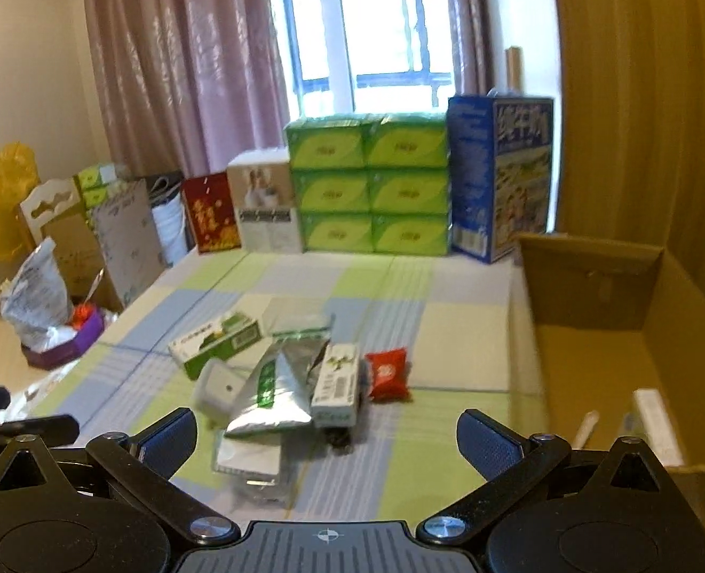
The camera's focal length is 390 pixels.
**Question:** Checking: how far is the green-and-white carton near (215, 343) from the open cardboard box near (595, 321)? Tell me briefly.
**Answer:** Best guess: 50.1 centimeters.

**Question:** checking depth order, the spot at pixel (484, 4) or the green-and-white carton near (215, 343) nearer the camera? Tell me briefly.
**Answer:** The green-and-white carton near (215, 343), by the look of it.

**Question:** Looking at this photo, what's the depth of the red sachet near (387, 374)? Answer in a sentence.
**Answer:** I'd say 42.2 centimeters.

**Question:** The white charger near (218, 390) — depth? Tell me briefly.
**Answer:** Somewhere near 38.2 centimeters.

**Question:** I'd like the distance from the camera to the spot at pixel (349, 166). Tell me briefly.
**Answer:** Around 64.2 centimeters.

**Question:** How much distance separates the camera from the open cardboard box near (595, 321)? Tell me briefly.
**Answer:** 46.6 centimeters.

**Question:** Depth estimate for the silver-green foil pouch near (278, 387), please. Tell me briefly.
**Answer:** 37.7 centimeters or so.

